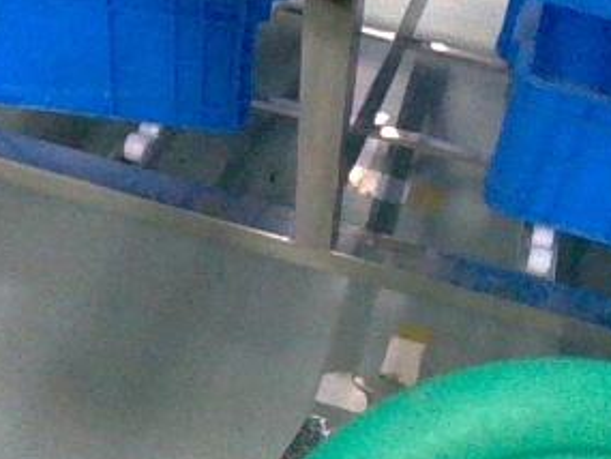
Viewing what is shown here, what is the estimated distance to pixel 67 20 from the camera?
0.88 metres

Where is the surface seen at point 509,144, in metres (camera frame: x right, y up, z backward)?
(0.204, 0.083, -0.849)

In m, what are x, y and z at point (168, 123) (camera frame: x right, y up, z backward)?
(-0.145, 0.113, -0.950)

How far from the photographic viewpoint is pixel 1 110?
1.27 metres

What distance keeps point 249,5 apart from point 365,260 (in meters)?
0.28

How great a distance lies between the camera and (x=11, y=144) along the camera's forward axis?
92.8 centimetres

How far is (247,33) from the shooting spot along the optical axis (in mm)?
890

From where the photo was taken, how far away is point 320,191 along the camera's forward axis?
0.79 m

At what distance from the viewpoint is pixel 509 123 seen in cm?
84.3

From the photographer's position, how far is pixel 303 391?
105.7 cm

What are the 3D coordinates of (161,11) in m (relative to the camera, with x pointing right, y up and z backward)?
(-0.137, 0.210, -0.862)

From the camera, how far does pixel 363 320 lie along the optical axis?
3.698ft

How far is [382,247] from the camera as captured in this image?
0.87m
